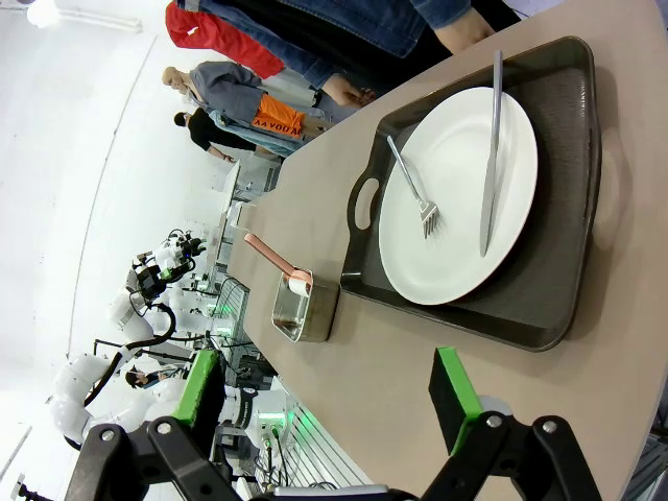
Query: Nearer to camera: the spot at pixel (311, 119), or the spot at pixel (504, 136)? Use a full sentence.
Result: Between the spot at pixel (311, 119) and the spot at pixel (504, 136), the lens is nearest to the spot at pixel (504, 136).
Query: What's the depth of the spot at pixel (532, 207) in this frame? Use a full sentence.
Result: The estimated depth of the spot at pixel (532, 207) from the camera is 318 millimeters.
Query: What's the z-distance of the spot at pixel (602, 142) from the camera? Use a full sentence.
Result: Measured from the camera, the spot at pixel (602, 142) is 261 millimeters away.
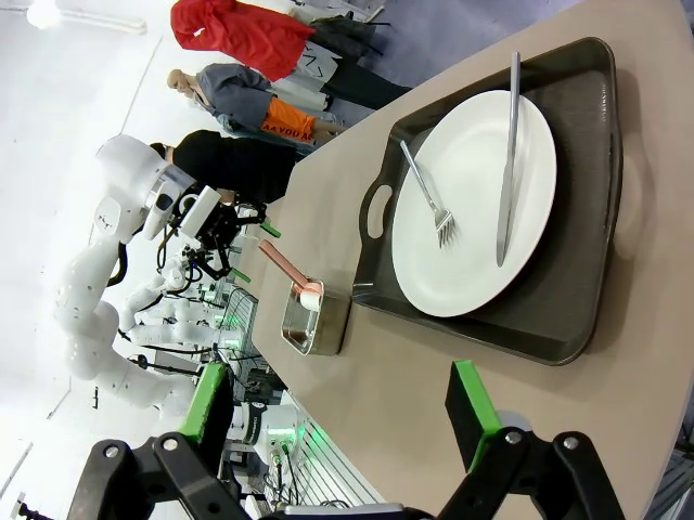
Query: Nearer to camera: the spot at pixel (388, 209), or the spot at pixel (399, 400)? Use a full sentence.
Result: Between the spot at pixel (388, 209) and the spot at pixel (399, 400), the lens is nearest to the spot at pixel (399, 400).
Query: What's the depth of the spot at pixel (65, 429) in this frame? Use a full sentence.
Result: The estimated depth of the spot at pixel (65, 429) from the camera is 3095 millimeters.
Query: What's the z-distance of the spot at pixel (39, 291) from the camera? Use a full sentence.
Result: Measured from the camera, the spot at pixel (39, 291) is 3646 millimeters away.
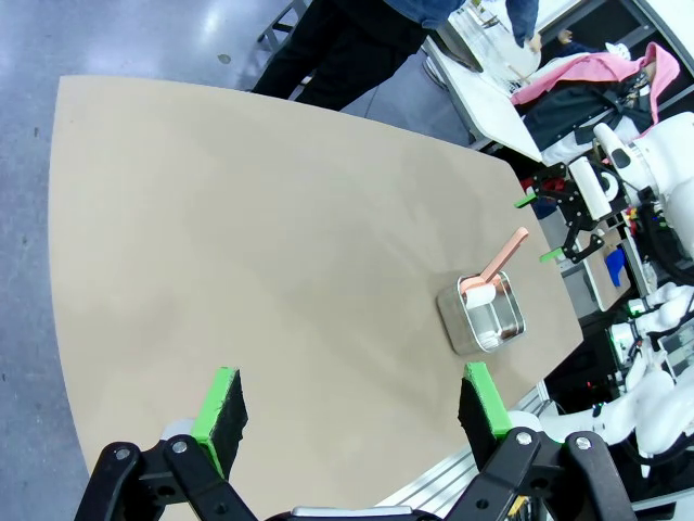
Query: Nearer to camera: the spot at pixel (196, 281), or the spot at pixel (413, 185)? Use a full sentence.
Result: Between the spot at pixel (196, 281) and the spot at pixel (413, 185), the lens is nearest to the spot at pixel (196, 281).
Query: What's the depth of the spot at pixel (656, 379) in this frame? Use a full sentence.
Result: The estimated depth of the spot at pixel (656, 379) from the camera is 720 millimeters.
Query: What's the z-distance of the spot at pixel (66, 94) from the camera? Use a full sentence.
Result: Measured from the camera, the spot at pixel (66, 94) is 364 millimeters away.
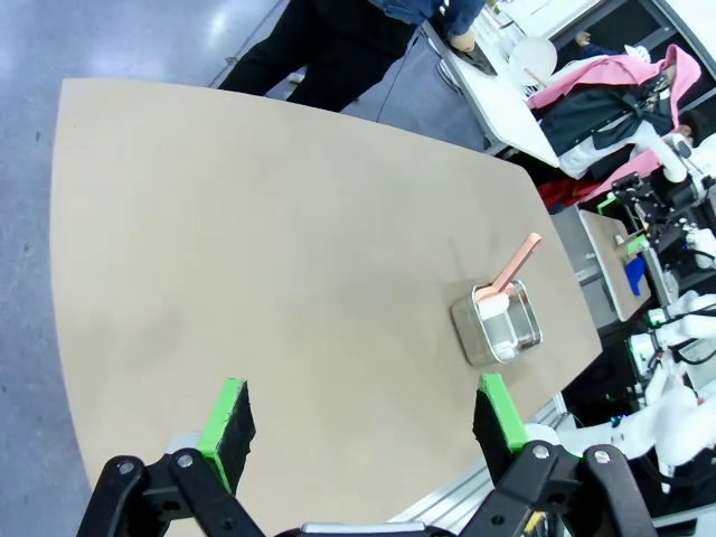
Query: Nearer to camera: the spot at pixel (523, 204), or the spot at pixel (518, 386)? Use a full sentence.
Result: Between the spot at pixel (523, 204) and the spot at pixel (518, 386), the lens is nearest to the spot at pixel (518, 386).
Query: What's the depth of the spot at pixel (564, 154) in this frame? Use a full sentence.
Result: The estimated depth of the spot at pixel (564, 154) from the camera is 1774 millimeters.
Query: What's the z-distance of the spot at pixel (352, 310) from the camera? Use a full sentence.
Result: Measured from the camera, the spot at pixel (352, 310) is 505 millimeters away.
